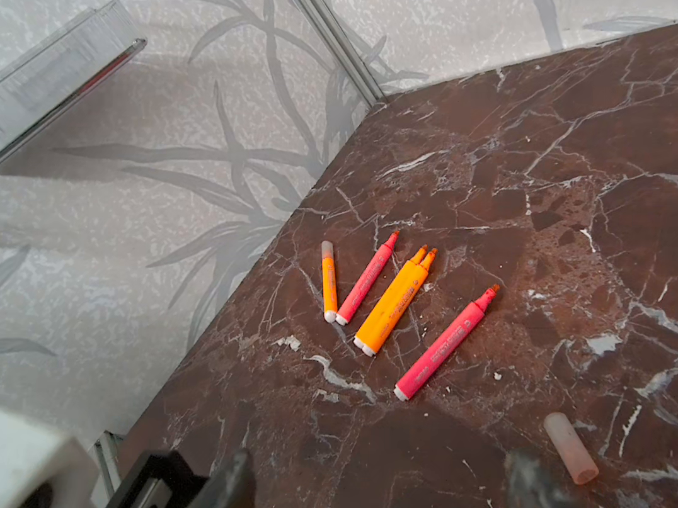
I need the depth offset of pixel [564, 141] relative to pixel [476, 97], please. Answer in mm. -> -169 mm
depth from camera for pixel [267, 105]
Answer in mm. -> 769 mm
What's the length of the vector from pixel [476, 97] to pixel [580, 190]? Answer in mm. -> 271 mm
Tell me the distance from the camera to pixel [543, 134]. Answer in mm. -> 452 mm
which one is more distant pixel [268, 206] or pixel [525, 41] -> Pixel [268, 206]
